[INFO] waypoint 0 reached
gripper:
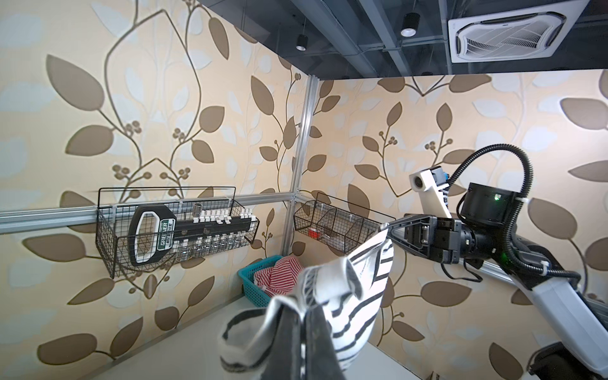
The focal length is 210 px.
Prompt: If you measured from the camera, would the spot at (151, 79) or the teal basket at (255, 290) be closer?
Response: the spot at (151, 79)

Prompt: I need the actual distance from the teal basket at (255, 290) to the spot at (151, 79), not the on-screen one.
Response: about 71.8 cm

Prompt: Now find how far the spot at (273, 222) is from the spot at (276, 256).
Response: about 18.1 cm

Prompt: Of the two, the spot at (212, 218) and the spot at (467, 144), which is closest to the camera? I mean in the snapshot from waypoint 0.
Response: the spot at (212, 218)

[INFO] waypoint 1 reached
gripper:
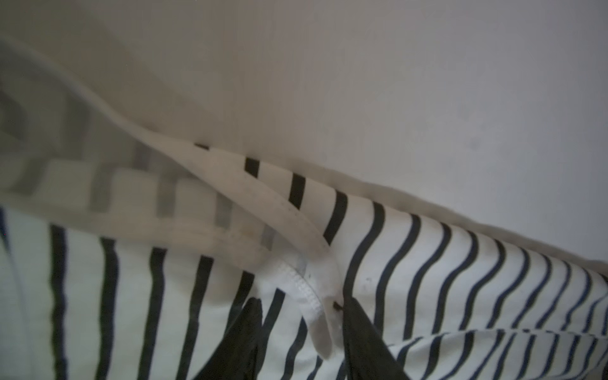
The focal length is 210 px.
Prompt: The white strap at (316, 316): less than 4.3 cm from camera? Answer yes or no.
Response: no

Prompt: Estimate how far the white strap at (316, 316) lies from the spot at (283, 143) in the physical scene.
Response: about 7.0 cm

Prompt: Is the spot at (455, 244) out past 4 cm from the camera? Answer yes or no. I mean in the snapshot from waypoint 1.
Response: yes

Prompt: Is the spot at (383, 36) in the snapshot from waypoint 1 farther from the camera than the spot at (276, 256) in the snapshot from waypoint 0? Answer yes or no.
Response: no

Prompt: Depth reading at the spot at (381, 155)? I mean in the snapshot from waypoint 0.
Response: about 81.8 cm

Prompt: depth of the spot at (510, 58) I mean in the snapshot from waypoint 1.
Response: about 8.3 cm

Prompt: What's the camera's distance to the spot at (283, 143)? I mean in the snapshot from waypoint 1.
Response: about 8.2 cm

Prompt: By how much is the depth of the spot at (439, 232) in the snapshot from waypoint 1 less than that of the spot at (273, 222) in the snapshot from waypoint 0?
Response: 92.1 cm

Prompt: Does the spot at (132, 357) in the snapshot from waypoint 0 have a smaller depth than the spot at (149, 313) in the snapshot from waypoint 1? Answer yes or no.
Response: no

